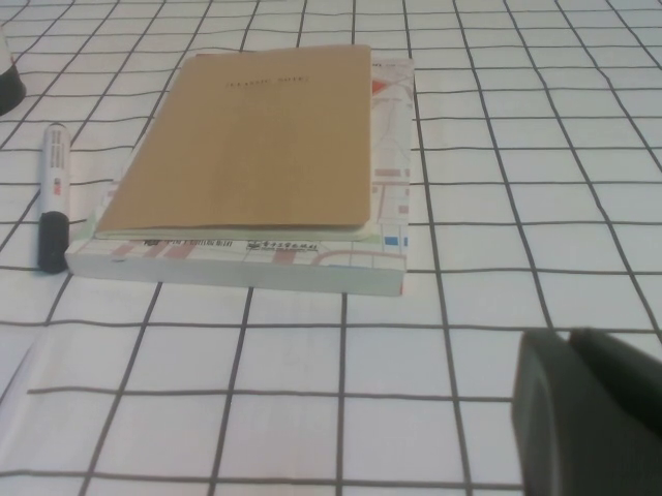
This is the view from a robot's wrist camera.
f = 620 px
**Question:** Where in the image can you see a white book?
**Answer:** x=249, y=264

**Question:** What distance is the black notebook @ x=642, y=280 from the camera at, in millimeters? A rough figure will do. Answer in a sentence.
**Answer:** I can't answer that: there isn't a black notebook in the photo.

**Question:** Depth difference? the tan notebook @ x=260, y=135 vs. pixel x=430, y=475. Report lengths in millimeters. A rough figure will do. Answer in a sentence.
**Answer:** The gap is 143 millimeters.

